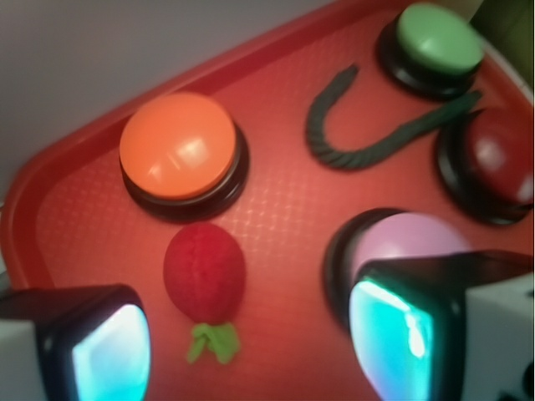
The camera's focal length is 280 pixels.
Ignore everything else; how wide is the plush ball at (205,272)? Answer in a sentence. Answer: Measured across, the plush ball at (205,272) comes to 43 millimetres.
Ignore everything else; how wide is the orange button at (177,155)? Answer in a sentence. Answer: Measured across, the orange button at (177,155) comes to 69 millimetres.
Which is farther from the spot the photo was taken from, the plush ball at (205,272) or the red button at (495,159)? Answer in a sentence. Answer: Measured from the camera, the farther of the plush ball at (205,272) and the red button at (495,159) is the red button.
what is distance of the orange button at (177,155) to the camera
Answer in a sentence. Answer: The distance between the camera and the orange button at (177,155) comes out to 156 millimetres.
